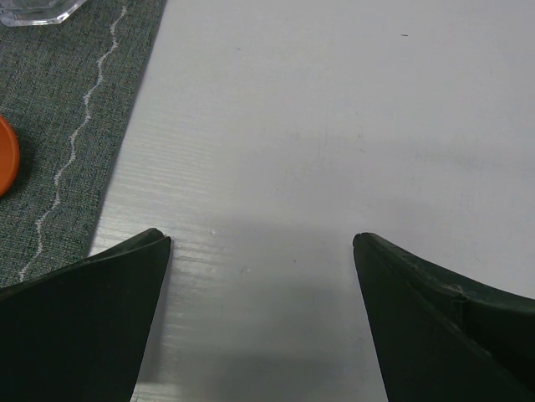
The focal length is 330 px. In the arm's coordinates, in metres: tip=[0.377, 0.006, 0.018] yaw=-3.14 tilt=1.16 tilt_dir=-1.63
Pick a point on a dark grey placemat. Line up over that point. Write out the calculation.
Dark grey placemat: at (71, 73)
Spot straight below the gripper: (257, 242)
Error right in the image ≈ -0.099 m
Error up in the image ≈ 0.086 m
Image right, in the arm's axes = (cos(yaw), sin(yaw)) = (cos(-3.14), sin(-3.14)) = (-1.000, -0.002)
Image up, in the arm's axes = (-sin(yaw), cos(yaw)) = (0.002, -1.000)
Move = error right × image right + error up × image up = -0.099 × (-1.000, -0.002) + 0.086 × (0.002, -1.000) = (0.099, -0.086) m
New position = tip + move = (0.377, 0.006) + (0.099, -0.086) = (0.476, -0.080) m
Length of the move = √(0.099² + (-0.086)²) = 0.131 m
Already lined up (within 0.02 m)? 0.131 ≥ 0.02, so no
